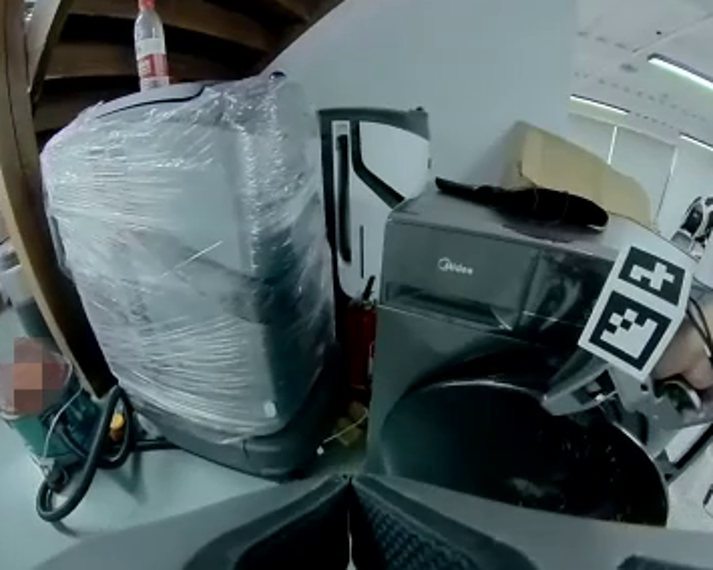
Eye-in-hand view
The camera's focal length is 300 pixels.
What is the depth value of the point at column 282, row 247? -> 26.3 inches
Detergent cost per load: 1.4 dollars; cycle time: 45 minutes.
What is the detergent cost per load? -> The detergent cost per load is 1.4 dollars.
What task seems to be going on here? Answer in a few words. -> Handling a washing machine's door
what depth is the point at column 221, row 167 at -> 20.4 inches
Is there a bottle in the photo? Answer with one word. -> Yes
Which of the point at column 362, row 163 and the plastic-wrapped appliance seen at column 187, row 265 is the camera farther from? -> The point at column 362, row 163
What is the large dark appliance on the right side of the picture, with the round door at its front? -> It is a front-loading washing machine.
